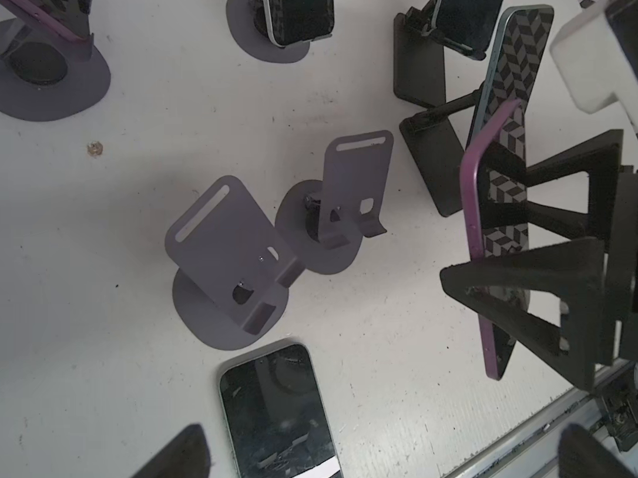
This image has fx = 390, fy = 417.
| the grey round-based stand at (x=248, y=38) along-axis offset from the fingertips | 363 millimeters |
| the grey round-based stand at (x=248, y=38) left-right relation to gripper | Left |
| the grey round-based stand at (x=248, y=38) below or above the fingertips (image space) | Above |
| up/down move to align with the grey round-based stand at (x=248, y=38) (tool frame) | 55 millimeters up |
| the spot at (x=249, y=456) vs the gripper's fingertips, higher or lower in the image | Lower |
